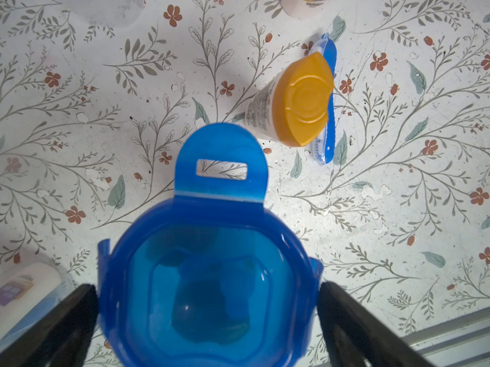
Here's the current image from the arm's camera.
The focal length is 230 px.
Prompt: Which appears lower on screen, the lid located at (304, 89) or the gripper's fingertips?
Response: The gripper's fingertips.

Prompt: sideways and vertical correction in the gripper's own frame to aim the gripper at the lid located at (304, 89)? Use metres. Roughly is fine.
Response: 0.04 metres right, 0.07 metres up.

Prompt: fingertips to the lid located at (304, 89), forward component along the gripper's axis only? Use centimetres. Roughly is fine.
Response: About 5 centimetres.

